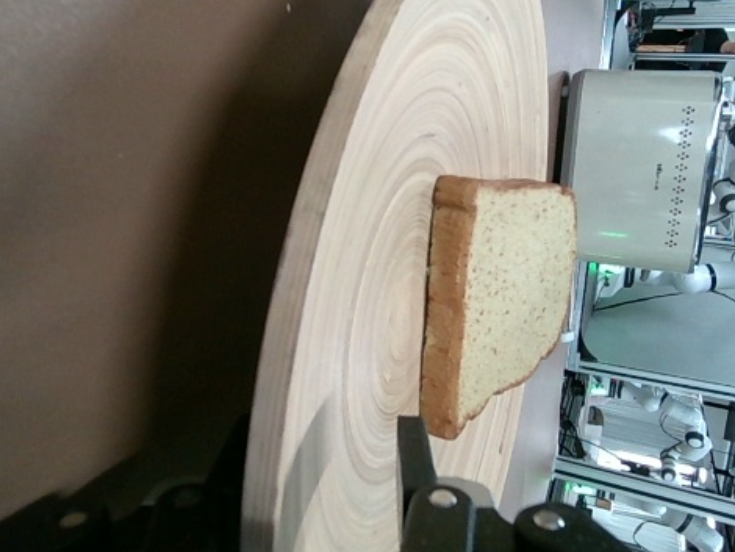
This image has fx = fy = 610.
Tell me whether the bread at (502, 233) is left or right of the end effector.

Right!

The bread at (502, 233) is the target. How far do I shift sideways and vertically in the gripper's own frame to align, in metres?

It's 0.065 metres right and 0.049 metres up in the gripper's frame.

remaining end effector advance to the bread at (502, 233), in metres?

Something like 0.091 metres.

